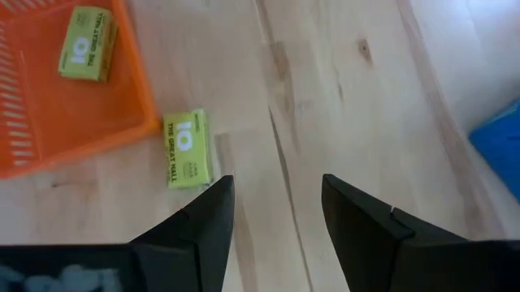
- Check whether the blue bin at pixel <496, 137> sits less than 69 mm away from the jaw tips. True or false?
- false
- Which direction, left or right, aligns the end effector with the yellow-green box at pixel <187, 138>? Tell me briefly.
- left
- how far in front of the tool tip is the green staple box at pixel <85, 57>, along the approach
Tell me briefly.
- 102 mm forward.
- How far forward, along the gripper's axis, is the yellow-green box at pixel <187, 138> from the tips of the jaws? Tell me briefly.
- Close to 76 mm.
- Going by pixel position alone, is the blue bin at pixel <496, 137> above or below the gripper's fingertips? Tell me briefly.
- In the photo, the blue bin at pixel <496, 137> is above the gripper's fingertips.
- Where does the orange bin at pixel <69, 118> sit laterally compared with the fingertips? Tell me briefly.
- Close to 153 mm to the left.
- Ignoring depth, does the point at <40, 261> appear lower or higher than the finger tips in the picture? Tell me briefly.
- The point at <40, 261> is lower in the picture.
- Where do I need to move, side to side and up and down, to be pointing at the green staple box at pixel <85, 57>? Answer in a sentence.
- You'd go 135 mm to the left and 49 mm up.
